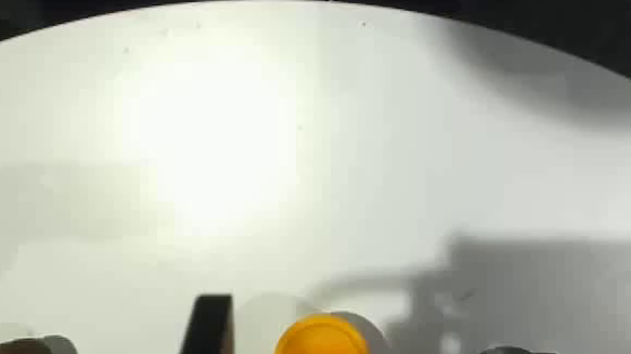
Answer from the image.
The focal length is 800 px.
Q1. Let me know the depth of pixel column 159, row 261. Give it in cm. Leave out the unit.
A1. 46.0

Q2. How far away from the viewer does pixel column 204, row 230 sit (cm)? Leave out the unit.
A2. 45.9

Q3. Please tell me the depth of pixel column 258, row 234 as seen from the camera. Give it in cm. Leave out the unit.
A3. 45.8

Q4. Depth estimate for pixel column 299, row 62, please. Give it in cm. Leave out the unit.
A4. 45.2

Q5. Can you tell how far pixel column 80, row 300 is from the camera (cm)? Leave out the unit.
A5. 46.3

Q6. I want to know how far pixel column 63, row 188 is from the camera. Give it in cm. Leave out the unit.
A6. 46.0

